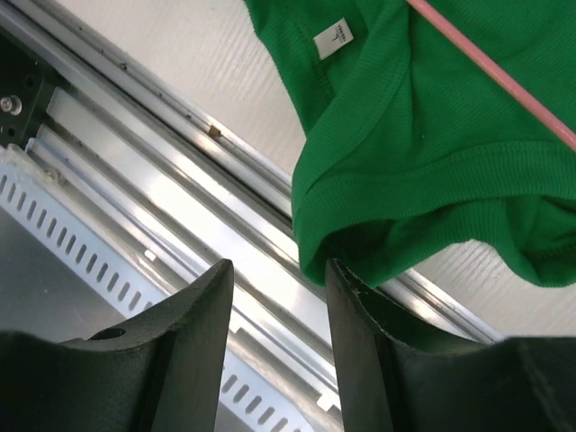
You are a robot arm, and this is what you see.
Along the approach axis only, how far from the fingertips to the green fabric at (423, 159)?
1.7 inches
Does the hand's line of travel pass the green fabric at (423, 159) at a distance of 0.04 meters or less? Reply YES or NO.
NO
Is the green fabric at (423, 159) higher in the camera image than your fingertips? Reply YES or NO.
YES
